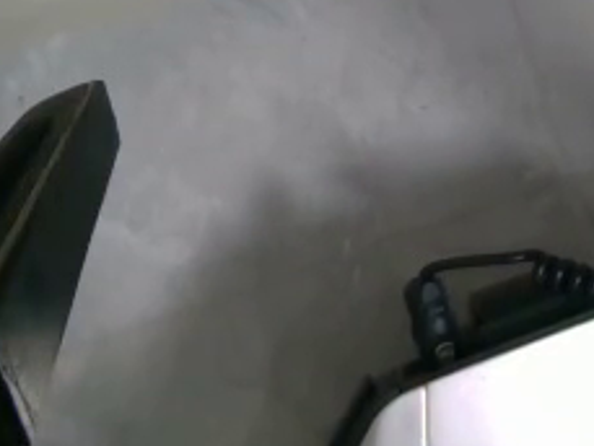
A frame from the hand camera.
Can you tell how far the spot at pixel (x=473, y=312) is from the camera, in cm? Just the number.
50.8
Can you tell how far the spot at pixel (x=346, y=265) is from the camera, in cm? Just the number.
71.9
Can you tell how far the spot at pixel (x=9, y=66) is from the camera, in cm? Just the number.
70.7
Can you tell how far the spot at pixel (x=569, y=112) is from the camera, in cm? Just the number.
71.1
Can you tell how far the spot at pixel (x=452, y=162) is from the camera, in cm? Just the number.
71.5
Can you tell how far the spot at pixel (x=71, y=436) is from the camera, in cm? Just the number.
73.1
